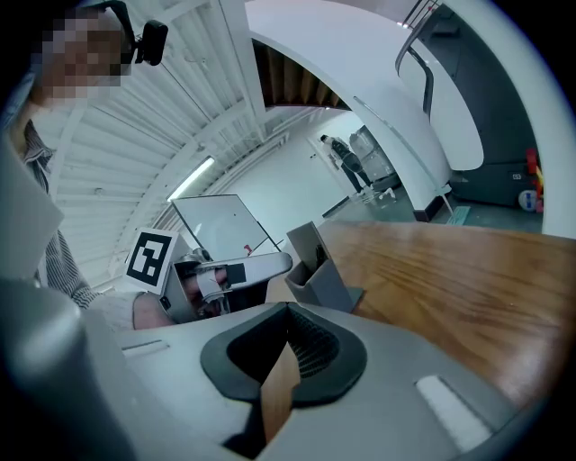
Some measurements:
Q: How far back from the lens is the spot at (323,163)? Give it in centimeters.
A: From where the picture was taken, the spot at (323,163) is about 318.9cm away.
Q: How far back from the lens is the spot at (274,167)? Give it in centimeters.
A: From where the picture was taken, the spot at (274,167) is about 324.0cm away.
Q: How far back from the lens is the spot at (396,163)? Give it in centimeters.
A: From where the picture was taken, the spot at (396,163) is about 69.7cm away.
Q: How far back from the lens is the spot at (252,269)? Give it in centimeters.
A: From where the picture was taken, the spot at (252,269) is about 13.3cm away.
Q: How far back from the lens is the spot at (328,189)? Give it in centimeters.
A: From where the picture was taken, the spot at (328,189) is about 327.5cm away.
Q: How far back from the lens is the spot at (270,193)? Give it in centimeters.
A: From where the picture was taken, the spot at (270,193) is about 330.5cm away.
